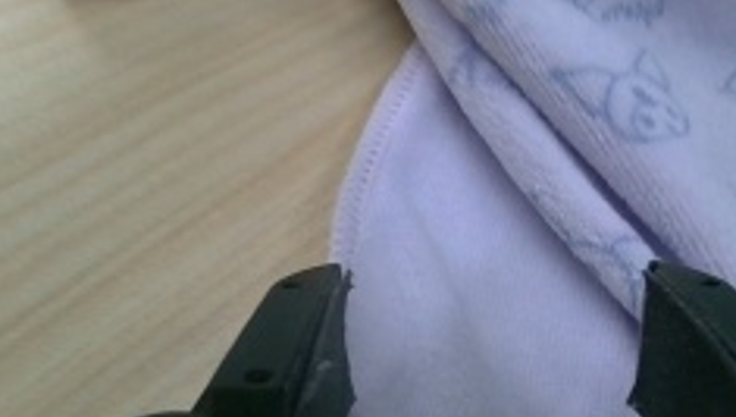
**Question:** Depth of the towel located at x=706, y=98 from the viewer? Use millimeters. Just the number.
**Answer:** 164

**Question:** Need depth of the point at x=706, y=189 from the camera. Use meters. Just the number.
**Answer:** 0.125

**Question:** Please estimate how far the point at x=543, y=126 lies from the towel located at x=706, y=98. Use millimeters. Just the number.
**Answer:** 53

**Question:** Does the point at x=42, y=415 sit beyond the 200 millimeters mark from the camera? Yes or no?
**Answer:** No.

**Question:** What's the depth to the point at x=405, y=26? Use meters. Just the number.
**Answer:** 0.182

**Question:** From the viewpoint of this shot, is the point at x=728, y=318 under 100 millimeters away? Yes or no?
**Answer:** Yes.

